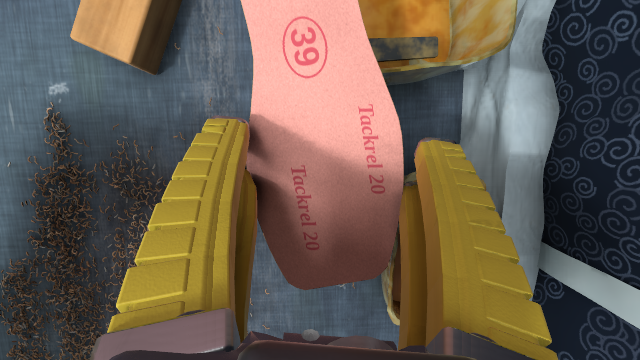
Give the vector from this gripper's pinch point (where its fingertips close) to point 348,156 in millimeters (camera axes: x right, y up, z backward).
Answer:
(11, 5, -3)

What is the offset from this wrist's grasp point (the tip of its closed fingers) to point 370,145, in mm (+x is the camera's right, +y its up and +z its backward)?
(23, 11, -2)

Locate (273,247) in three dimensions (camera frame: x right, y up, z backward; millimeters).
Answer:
(-28, -41, -156)

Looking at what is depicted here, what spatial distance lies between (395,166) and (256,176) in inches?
3.19

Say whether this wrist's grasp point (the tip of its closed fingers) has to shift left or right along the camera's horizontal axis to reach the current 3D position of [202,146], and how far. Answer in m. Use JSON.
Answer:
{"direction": "left", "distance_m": 0.055}

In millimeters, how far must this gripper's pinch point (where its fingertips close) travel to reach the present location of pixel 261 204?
47

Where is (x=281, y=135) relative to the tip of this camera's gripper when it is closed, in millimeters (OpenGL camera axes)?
(-28, 17, -1)

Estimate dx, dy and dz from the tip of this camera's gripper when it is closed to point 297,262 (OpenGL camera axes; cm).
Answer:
(-1.9, -5.8, -1.0)

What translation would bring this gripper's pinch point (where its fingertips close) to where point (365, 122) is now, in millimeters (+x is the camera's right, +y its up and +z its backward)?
(20, 24, -1)

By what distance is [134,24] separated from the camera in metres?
0.215

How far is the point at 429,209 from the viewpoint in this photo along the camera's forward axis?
10.0 cm

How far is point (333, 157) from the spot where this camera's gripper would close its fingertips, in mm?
6

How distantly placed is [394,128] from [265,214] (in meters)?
0.090

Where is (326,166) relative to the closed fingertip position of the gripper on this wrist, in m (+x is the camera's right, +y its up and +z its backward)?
(-0.002, -0.001, -0.003)

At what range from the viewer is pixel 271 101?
14.6 cm

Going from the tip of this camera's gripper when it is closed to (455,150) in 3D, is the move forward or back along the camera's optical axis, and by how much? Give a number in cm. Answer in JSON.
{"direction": "back", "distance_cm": 2.0}

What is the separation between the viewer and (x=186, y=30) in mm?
254

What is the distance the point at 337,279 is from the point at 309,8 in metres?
0.155

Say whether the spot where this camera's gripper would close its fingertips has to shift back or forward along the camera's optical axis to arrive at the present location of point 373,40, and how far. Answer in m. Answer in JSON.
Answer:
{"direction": "forward", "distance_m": 0.094}

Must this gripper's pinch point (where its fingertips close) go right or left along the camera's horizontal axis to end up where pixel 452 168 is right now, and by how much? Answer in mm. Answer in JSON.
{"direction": "right", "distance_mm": 52}
